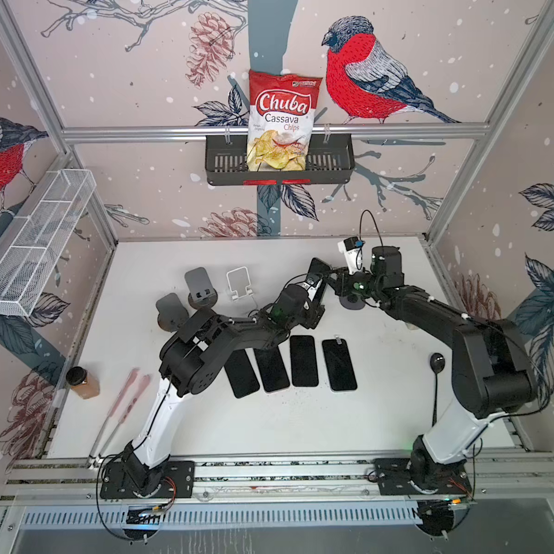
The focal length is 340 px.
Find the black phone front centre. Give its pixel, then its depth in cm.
(337, 356), 94.3 cm
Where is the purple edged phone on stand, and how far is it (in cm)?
(273, 376), 90.2 cm
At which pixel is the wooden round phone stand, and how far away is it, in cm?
(202, 293), 101.1 cm
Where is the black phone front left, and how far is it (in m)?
(304, 368), 0.903 m
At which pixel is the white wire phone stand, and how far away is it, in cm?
(238, 280), 99.7 cm
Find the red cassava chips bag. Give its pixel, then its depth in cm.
(278, 140), 87.9 cm
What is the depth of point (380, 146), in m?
1.016
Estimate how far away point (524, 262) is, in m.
0.833
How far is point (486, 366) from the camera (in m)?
0.488
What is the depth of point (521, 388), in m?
0.484
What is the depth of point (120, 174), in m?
1.081
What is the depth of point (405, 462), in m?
0.760
